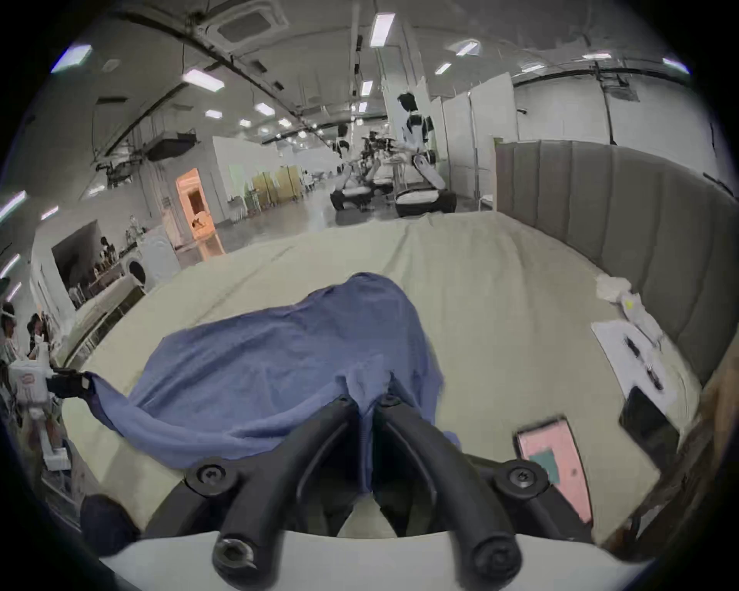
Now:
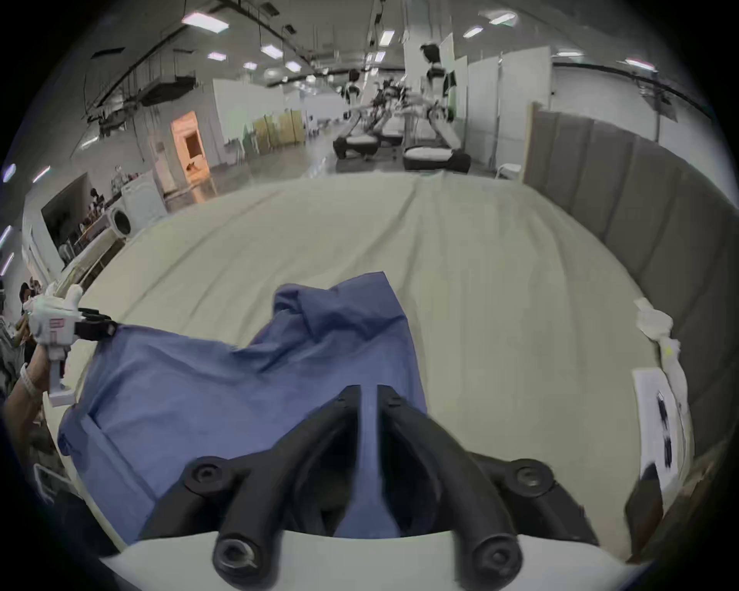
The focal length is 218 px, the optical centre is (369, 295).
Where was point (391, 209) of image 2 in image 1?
[390, 250]
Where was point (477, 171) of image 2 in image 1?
[463, 207]
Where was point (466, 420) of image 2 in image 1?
[453, 361]
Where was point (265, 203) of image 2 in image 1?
[288, 254]
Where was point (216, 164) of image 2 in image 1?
[221, 221]
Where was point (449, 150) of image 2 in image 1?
[436, 191]
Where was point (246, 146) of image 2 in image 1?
[248, 202]
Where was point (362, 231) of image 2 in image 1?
[371, 268]
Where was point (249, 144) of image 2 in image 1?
[250, 200]
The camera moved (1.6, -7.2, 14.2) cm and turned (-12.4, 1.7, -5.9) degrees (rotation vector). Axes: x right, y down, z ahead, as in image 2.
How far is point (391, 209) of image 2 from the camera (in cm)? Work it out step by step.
Same point in image 1: (390, 250)
Lens distortion: small
Without the rotation = (390, 250) rotated by (12.4, -1.7, 5.9) degrees = (392, 200)
Disparity in y = 200 - 209 = -9 px, too small to triangulate
Depth ≈ 47.4 cm
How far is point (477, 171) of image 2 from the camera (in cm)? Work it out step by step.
Same point in image 1: (463, 207)
Lens distortion: too large to triangulate
Depth ≈ 234.1 cm
